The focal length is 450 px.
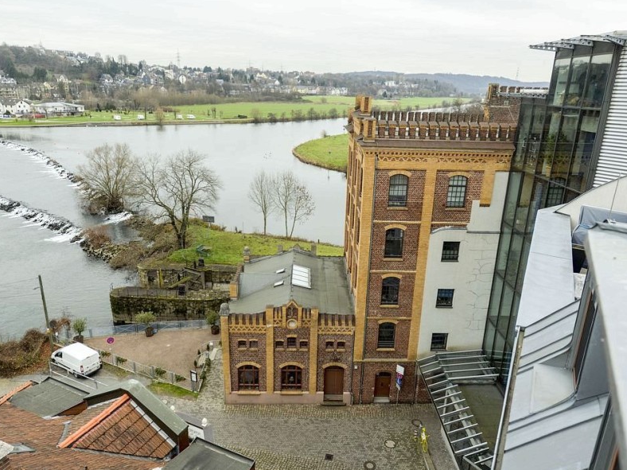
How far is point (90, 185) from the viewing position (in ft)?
212

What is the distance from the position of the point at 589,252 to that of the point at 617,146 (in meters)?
12.6

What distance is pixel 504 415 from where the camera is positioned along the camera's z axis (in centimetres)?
505

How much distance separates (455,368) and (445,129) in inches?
477

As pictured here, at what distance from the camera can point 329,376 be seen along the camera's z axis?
24338mm

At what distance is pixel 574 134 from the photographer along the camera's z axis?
1598 centimetres

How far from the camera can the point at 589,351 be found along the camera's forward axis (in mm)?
4371

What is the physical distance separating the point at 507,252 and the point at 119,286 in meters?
35.6

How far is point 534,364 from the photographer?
18.4ft

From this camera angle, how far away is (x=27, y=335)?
30020 mm

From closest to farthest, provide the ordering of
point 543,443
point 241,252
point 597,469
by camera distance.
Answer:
point 597,469 < point 543,443 < point 241,252

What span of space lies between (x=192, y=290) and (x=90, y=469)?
27701mm

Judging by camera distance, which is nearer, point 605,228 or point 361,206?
point 605,228

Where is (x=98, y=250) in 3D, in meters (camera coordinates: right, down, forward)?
(-24.40, 1.71, 50.48)

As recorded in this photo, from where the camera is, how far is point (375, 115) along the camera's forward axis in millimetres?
23653

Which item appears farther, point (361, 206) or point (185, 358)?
point (185, 358)

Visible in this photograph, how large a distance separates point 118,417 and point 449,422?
44.8ft

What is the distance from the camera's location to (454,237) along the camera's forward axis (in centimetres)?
2219

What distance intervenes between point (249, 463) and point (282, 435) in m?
8.57

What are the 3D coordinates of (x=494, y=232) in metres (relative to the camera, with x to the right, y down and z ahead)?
(8.99, -0.12, 22.16)

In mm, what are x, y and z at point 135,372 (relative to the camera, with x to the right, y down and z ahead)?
(-10859, 8403, 27190)

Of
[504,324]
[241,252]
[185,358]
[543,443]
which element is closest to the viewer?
[543,443]

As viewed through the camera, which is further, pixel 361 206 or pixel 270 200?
pixel 270 200
